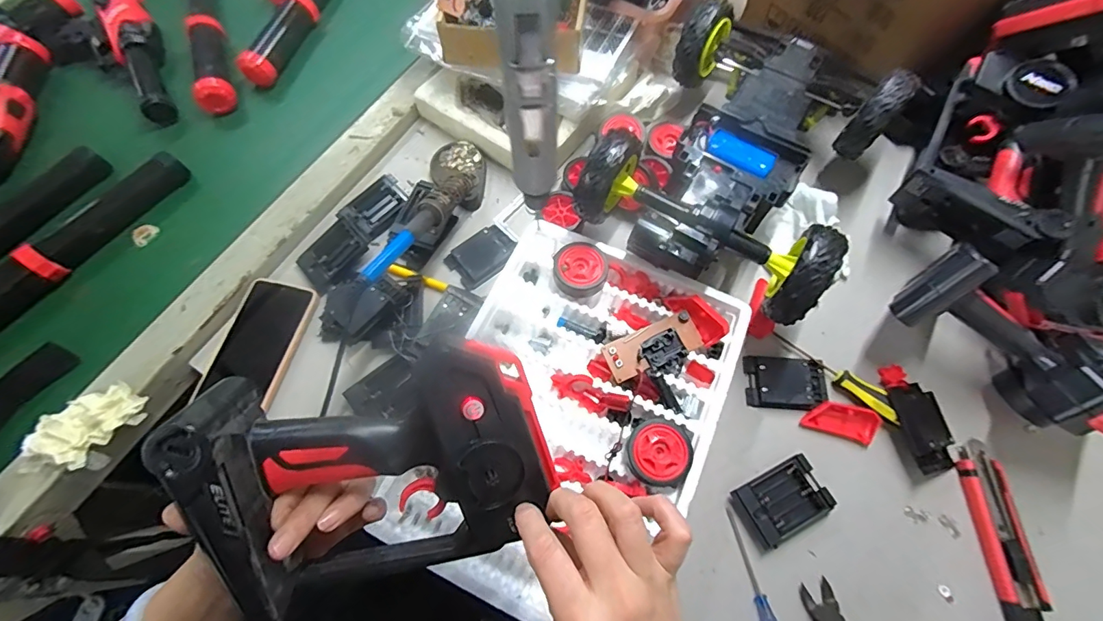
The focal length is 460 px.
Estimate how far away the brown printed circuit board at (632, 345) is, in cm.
45.8
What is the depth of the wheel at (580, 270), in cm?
48.7
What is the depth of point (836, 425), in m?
0.45
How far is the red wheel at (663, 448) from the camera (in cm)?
41.8
